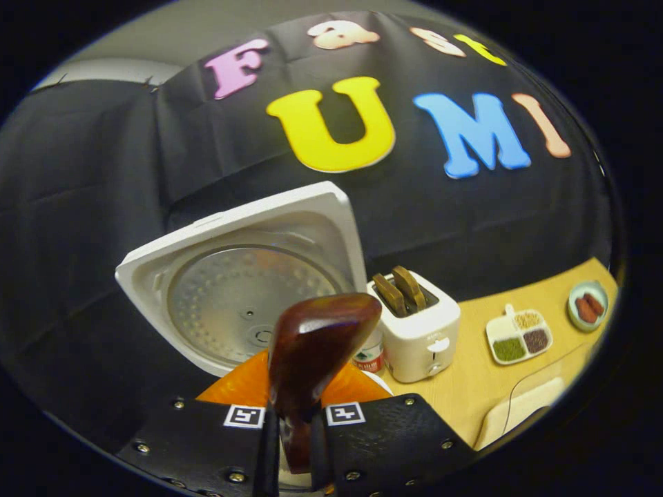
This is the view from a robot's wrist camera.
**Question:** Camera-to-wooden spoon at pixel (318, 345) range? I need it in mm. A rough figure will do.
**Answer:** roughly 56 mm

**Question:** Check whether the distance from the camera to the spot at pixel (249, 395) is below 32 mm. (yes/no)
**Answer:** no

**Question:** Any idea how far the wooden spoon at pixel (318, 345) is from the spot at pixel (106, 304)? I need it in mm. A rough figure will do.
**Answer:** roughly 1066 mm

